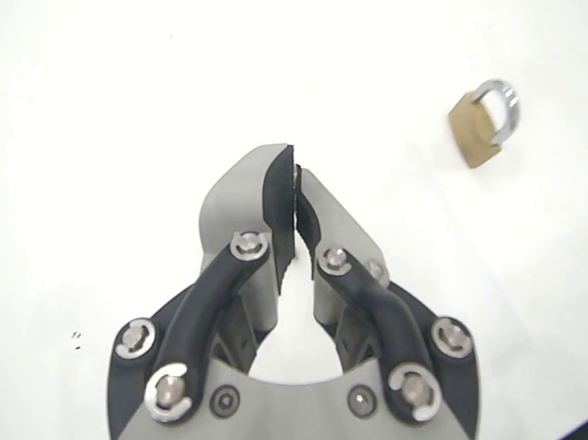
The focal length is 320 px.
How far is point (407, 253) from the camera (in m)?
0.21
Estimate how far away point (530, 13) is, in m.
0.27
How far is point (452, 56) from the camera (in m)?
0.26
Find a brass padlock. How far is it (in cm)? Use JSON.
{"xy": [479, 140], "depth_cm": 20.9}
